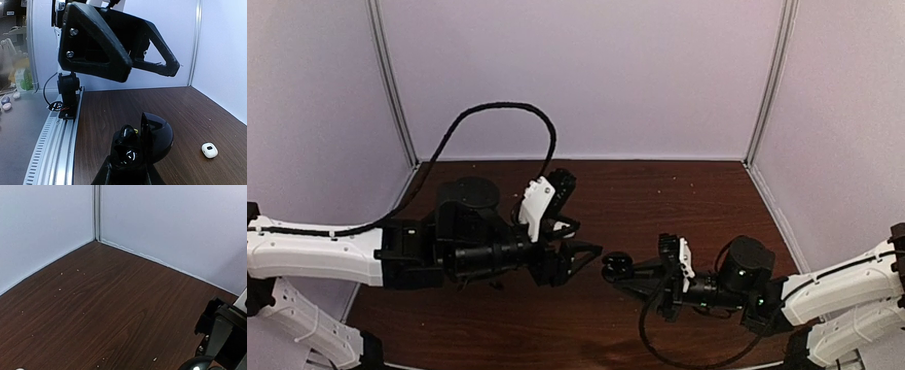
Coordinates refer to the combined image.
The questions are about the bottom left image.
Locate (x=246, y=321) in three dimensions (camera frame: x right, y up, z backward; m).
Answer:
(0.123, -0.042, -0.157)

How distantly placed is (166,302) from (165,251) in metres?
0.275

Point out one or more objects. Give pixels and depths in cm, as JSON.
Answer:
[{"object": "worktop", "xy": [106, 305], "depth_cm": 51.6}]

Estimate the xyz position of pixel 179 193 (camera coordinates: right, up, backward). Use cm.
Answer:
(18.3, 29.9, -59.3)

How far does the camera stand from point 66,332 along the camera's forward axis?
437 millimetres

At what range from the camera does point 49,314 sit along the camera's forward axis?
0.482 m

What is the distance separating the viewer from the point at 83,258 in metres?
0.727

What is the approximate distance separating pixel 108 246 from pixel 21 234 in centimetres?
37.3

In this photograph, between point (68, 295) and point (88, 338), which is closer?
point (88, 338)

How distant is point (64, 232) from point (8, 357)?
20.55 inches

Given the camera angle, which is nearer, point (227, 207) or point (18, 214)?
point (227, 207)

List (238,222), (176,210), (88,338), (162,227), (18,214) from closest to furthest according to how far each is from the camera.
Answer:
(88,338) < (238,222) < (18,214) < (176,210) < (162,227)

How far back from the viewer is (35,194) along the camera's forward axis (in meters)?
0.568

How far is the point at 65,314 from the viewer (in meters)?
0.486

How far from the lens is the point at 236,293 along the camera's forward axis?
0.616m

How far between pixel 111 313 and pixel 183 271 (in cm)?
36.8

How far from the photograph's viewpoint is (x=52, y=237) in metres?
0.698

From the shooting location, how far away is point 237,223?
0.514m
